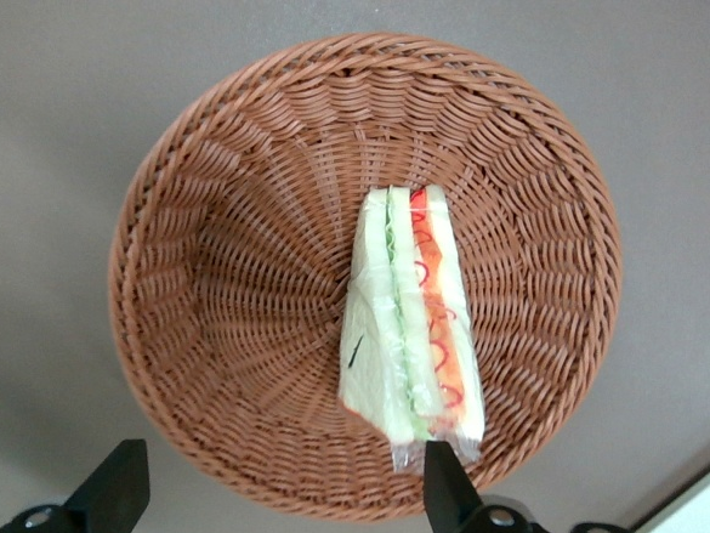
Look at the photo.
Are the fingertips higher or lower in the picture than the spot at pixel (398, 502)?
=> Higher
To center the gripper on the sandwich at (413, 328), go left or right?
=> right
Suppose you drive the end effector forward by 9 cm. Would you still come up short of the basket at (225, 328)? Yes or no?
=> Yes
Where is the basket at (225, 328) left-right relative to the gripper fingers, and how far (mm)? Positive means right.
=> -54
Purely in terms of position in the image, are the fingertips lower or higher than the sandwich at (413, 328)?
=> Lower
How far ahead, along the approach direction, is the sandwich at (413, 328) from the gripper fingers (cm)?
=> 7
